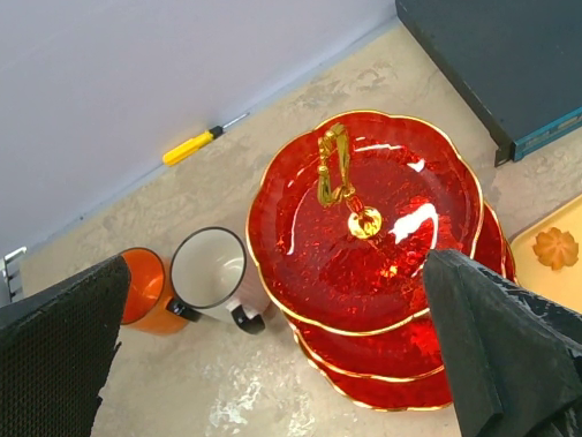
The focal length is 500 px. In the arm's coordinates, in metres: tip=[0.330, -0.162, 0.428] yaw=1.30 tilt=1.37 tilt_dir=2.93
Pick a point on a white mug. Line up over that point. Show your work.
White mug: pixel (203, 272)
Going straight down, the gripper lands at: (414, 399)
Offset right in the picture: about -0.218 m
Offset up in the picture: about 0.136 m
Picture right, in the arm's axes = (cos(yaw), sin(yaw)) = (cos(1.30), sin(1.30)) = (0.267, 0.964)
Picture up, in the arm's axes = (-sin(yaw), cos(yaw)) = (-0.964, 0.267)
Move = offset right * picture right + offset up * picture up = -0.218 * (0.267, 0.964) + 0.136 * (-0.964, 0.267) = (-0.189, -0.174) m
New position = tip + move = (0.330, -0.162) + (-0.189, -0.174) = (0.141, -0.336) m
Distance to move = sqrt((-0.189)^2 + (-0.174)^2) = 0.257 m
Lined up before the move (within 0.02 m)? 0.257 >= 0.02, so no
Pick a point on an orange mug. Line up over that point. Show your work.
Orange mug: pixel (149, 316)
Going straight down, the gripper lands at: (414, 399)
Offset right in the picture: about -0.270 m
Offset up in the picture: about 0.087 m
Picture right, in the arm's axes = (cos(yaw), sin(yaw)) = (cos(1.30), sin(1.30)) = (0.267, 0.964)
Picture up, in the arm's axes = (-sin(yaw), cos(yaw)) = (-0.964, 0.267)
Move = offset right * picture right + offset up * picture up = -0.270 * (0.267, 0.964) + 0.087 * (-0.964, 0.267) = (-0.156, -0.237) m
New position = tip + move = (0.330, -0.162) + (-0.156, -0.237) = (0.174, -0.399) m
Distance to move = sqrt((-0.156)^2 + (-0.237)^2) = 0.284 m
Lined up before the move (within 0.02 m)? 0.284 >= 0.02, so no
